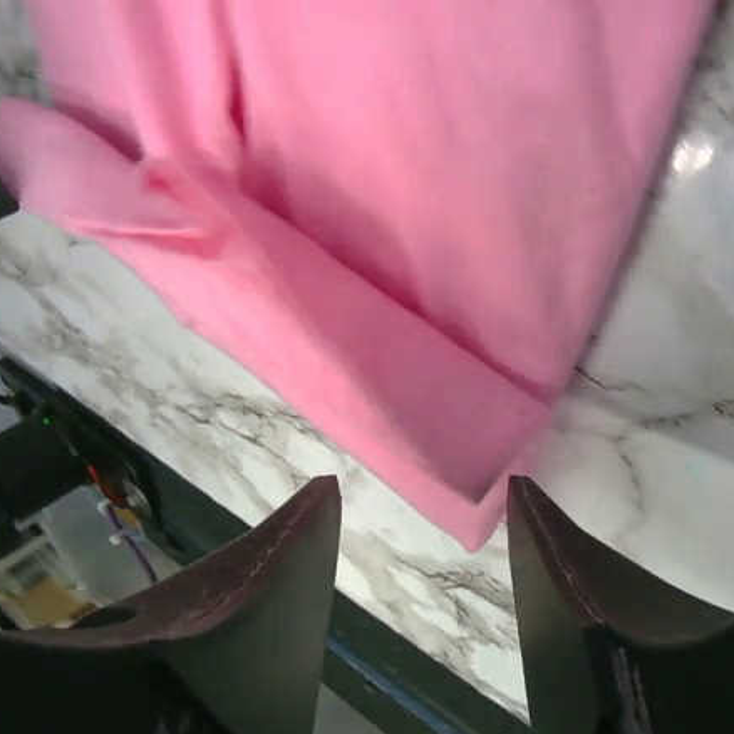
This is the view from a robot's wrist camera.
1. In 3D, how far are the fingertips from the cloth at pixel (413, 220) in meters? Digits only.
0.064
